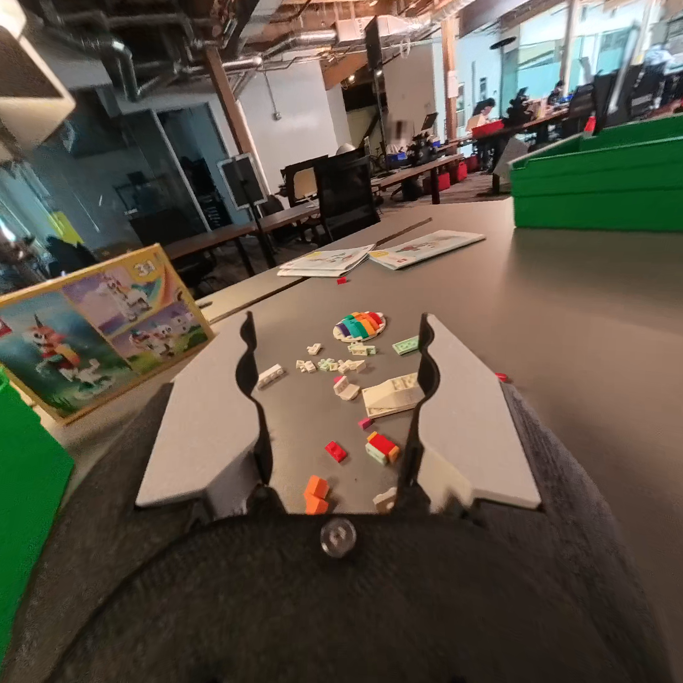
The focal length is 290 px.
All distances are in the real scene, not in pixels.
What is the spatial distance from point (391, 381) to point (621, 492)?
0.465 feet

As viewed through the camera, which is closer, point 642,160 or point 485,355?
point 485,355

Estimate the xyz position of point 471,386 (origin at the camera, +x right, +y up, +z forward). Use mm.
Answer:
(40, -14, 88)

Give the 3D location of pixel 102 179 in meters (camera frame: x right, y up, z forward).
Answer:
(-3.847, 2.606, 4.609)

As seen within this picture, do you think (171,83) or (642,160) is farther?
(171,83)

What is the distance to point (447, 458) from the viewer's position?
0.221 ft

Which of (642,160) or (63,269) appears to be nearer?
(642,160)

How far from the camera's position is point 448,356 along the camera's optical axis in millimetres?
101

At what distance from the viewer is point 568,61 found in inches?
190.20

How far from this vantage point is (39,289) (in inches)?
11.32

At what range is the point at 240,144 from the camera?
4.389m

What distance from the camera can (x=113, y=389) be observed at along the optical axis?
0.347 meters

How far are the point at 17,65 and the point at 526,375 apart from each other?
0.616 m

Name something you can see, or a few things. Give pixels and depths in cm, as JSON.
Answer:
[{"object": "grey table", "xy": [554, 332], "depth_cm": 25.6}, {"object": "lego box", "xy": [100, 343], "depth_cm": 32.9}, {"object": "mint plate", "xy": [406, 345], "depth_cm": 28.6}, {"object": "white plate", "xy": [271, 375], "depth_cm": 29.9}, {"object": "cream sloped block", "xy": [391, 397], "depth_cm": 22.2}, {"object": "red plate", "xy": [336, 451], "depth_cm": 20.3}]

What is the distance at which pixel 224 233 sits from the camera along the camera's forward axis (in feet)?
7.489

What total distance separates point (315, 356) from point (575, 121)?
525.4cm

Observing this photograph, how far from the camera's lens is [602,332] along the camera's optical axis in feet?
0.791
